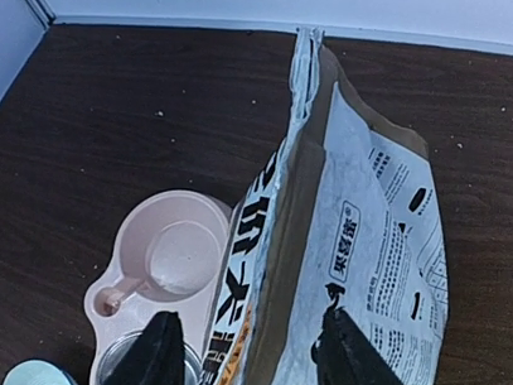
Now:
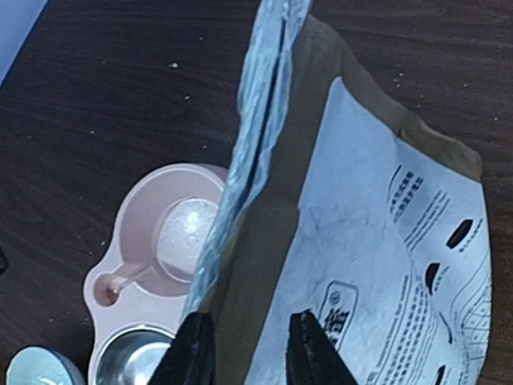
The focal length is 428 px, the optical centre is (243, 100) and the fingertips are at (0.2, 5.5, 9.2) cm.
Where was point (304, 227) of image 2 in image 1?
[328, 161]
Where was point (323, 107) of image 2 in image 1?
[331, 95]
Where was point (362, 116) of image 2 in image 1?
[350, 110]
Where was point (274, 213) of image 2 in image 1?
[313, 146]
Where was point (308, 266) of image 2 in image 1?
[332, 185]
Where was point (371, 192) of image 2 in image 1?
[360, 153]
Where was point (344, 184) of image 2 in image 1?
[346, 144]
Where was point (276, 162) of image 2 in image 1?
[313, 114]
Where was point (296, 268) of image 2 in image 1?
[326, 184]
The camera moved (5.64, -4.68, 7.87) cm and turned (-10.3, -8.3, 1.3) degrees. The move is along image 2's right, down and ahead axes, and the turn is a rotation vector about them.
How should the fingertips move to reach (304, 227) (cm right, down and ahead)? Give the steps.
Match in image 1: (328, 161)
Lens distortion: small
Corrected for the turn = (328, 161) rotated by (10.3, 8.3, -1.3) degrees = (394, 82)
Parallax in y = 82 − 227 = -145 px
Pixels from centre = 82 − 100 = -18 px
Depth = (focal length × move down − pixels from centre × move ahead) / parallax = (428 × (-4.68) − (-18) × 7.87) / (-145) = (-2003.04 − (-141.66)) / (-145) = -1861.38 / (-145) = 12.8 cm
Right of the camera = (x − centre x) × depth / focal length = (304 − 243) × 12.8 / 428 = 1.8 cm
Down from the camera = (y − centre y) × depth / focal length = (227 − 100) × 12.8 / 428 = 3.8 cm
Offset = (right, down, depth) − fingertips = (1.8, 3.8, 12.8) − (0.2, 5.5, 9.2) = (1.6, -1.7, 3.6) cm
Between the fingers? no
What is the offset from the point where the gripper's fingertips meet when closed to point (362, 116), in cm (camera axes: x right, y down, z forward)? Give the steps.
Match in image 1: (350, 110)
Lens distortion: small
Corrected for the turn = (350, 110) rotated by (10.3, 8.3, -1.3) degrees = (420, 28)
Parallax in y = 28 − 116 = -88 px
Pixels from centre = 28 − 100 = -72 px
Depth = (focal length × move down − pixels from centre × move ahead) / parallax = (428 × (-4.68) − (-72) × 7.87) / (-88) = (-2003.04 − (-566.64)) / (-88) = -1436.4 / (-88) = 16.3 cm
Right of the camera = (x − centre x) × depth / focal length = (362 − 243) × 16.3 / 428 = 4.5 cm
Down from the camera = (y − centre y) × depth / focal length = (116 − 100) × 16.3 / 428 = 0.6 cm
Offset = (right, down, depth) − fingertips = (4.5, 0.6, 16.3) − (0.2, 5.5, 9.2) = (4.3, -4.9, 7.1) cm
Between the fingers? no
